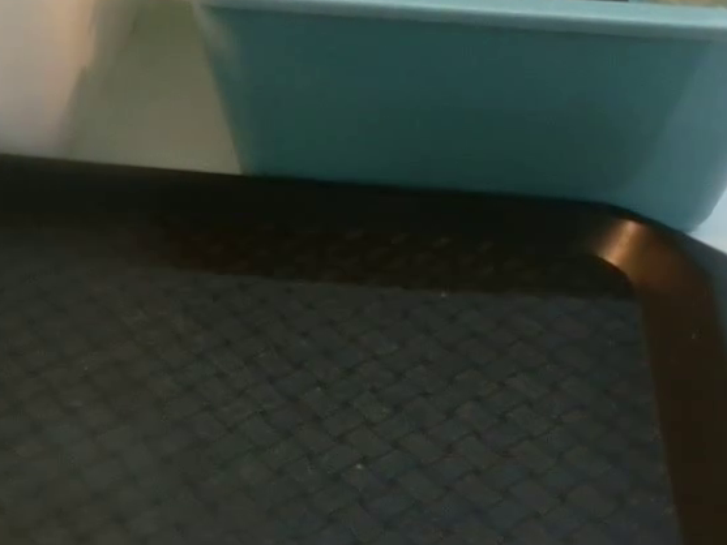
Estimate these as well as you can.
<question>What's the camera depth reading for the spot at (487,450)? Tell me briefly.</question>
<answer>Roughly 0.325 m.</answer>
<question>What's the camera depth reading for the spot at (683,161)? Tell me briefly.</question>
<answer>Roughly 0.402 m.</answer>
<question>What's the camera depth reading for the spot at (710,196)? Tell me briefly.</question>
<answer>Roughly 0.419 m.</answer>
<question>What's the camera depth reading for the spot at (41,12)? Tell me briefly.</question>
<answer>Roughly 0.384 m.</answer>
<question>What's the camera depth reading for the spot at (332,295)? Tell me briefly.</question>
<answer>Roughly 0.383 m.</answer>
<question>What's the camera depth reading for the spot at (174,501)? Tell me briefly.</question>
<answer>Roughly 0.306 m.</answer>
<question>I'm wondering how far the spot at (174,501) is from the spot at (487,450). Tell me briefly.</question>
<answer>I get 0.086 m.</answer>
